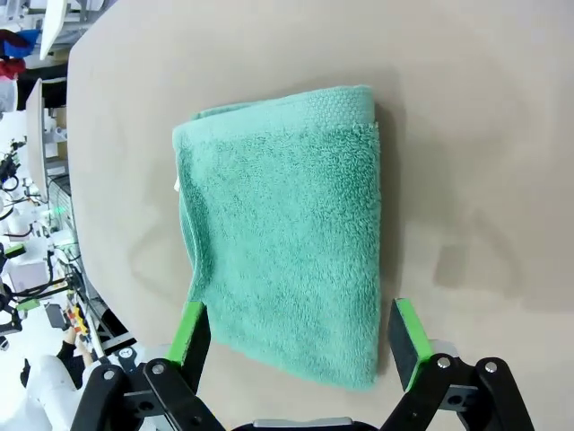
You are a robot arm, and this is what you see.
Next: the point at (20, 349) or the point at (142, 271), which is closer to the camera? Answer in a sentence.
It looks like the point at (142, 271) is nearer.

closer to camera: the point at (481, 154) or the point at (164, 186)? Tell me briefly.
The point at (481, 154), I think.

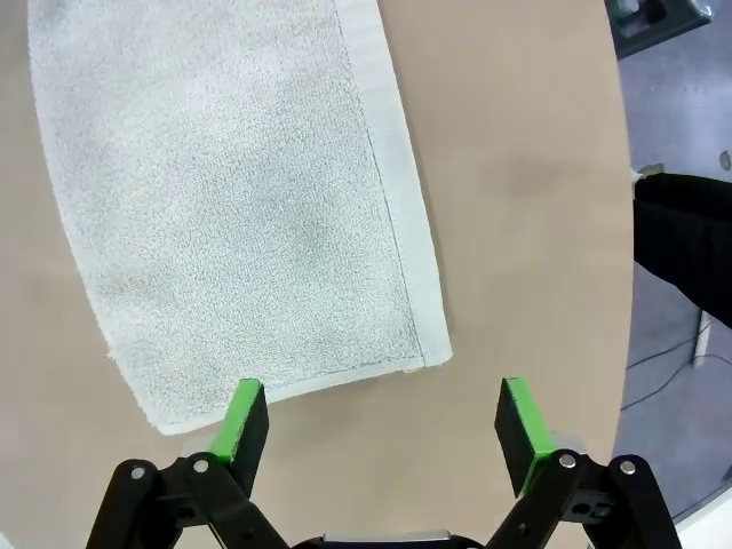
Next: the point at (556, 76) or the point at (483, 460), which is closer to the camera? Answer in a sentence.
It looks like the point at (556, 76) is nearer.

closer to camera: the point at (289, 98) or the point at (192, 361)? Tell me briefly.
The point at (289, 98), I think.

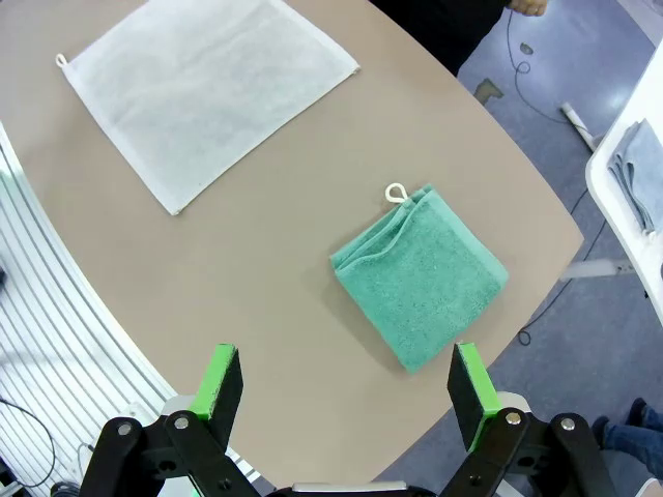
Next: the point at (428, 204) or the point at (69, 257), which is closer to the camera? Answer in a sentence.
It looks like the point at (428, 204) is nearer.

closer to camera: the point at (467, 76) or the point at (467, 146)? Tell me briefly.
The point at (467, 146), I think.

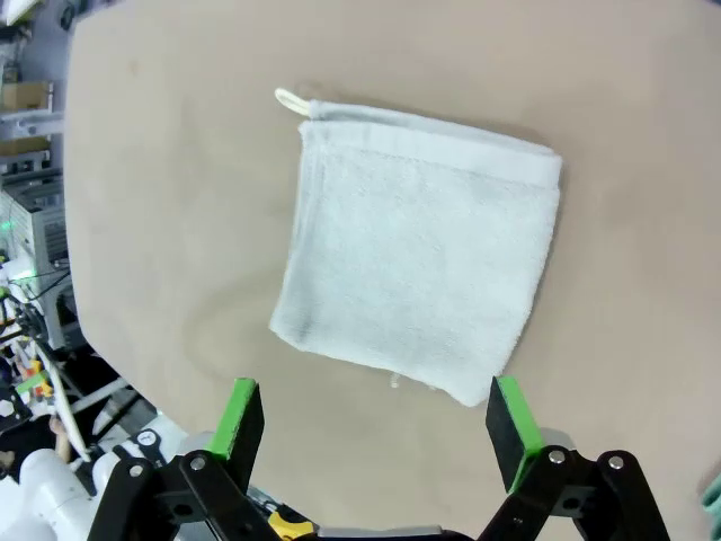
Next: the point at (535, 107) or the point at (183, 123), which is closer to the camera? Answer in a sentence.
It looks like the point at (535, 107) is nearer.

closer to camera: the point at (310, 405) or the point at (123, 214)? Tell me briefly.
The point at (310, 405), I think.

